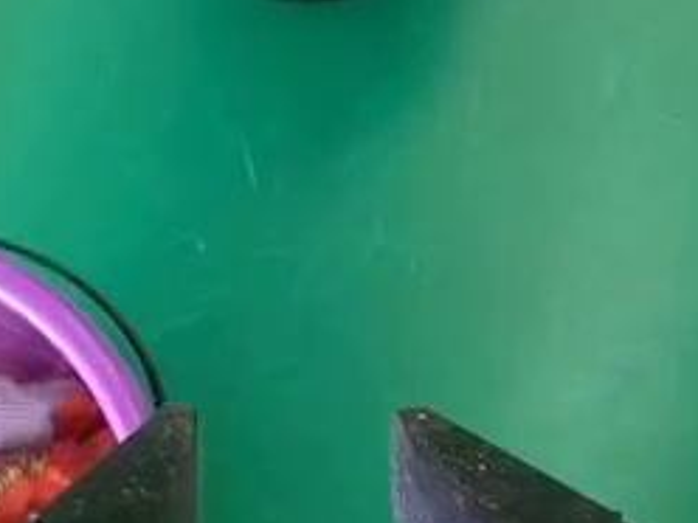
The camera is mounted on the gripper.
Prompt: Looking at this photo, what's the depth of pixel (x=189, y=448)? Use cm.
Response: Around 9.1 centimeters.

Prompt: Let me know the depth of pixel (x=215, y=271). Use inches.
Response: Around 13.7 inches.

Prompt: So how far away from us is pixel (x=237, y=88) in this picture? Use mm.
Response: Around 360 millimeters.

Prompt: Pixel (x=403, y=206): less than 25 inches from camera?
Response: Yes.

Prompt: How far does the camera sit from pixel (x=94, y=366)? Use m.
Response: Around 0.207 meters.

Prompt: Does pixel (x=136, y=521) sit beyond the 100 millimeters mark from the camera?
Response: No.

